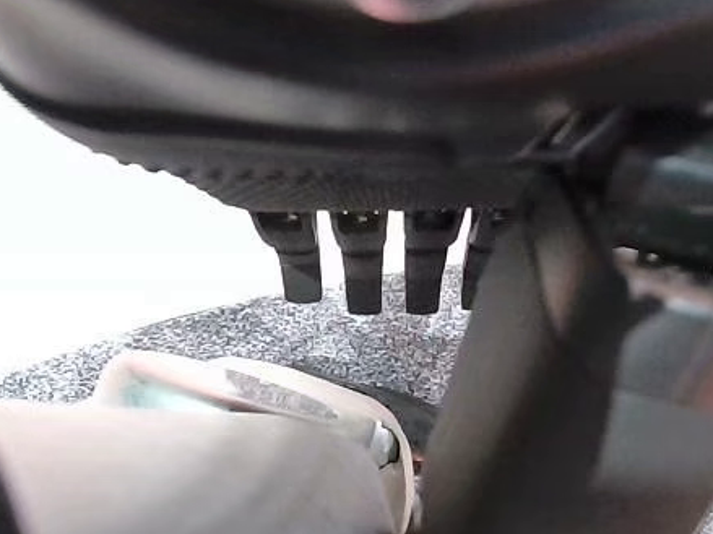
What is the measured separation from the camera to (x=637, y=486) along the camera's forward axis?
6.0 cm

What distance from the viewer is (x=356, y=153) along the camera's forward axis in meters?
0.066

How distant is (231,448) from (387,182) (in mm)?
61

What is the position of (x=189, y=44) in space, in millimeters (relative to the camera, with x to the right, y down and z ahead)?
(-17, -23, 57)

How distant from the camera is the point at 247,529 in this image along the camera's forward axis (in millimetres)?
83

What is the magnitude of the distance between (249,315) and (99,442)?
421 mm

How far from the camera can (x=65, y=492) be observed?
0.074m

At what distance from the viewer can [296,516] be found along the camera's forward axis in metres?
0.091

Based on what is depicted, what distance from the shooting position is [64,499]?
72 mm

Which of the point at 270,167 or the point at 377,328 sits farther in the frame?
the point at 377,328

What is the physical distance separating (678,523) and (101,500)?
86mm

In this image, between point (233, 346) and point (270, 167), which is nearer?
point (270, 167)

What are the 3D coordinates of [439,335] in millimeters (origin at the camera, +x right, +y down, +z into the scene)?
(89, 73, 509)

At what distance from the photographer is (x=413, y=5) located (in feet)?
0.171

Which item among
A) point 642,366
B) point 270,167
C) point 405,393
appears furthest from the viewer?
point 405,393

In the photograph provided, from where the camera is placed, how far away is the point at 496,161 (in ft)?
0.214

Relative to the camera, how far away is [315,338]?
0.501 meters

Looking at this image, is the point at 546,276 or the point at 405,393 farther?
the point at 405,393

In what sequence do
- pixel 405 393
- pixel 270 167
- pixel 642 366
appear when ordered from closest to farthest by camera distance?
pixel 642 366 → pixel 270 167 → pixel 405 393

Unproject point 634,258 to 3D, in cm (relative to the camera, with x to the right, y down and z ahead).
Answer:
(3.3, -0.1, 5.5)

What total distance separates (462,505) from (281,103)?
0.068 metres
